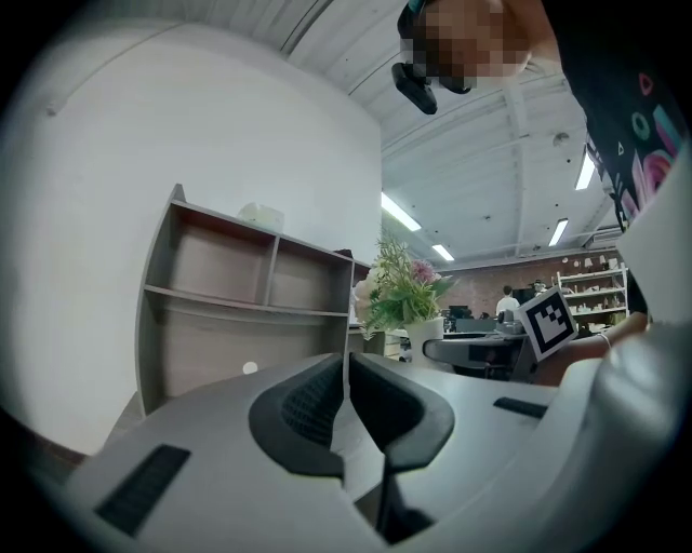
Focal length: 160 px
- So how far is the surface at 449,378 from the surface at 308,403?
a. 1.3 in
b. 2.7 in
- b.
- Distance from camera: which is greater, the surface at 249,402 or the surface at 314,410?
a. the surface at 314,410
b. the surface at 249,402
- a.
- Estimate the camera's range to the surface at 441,390.
a. 3.3 in
b. 2.2 in
- b.
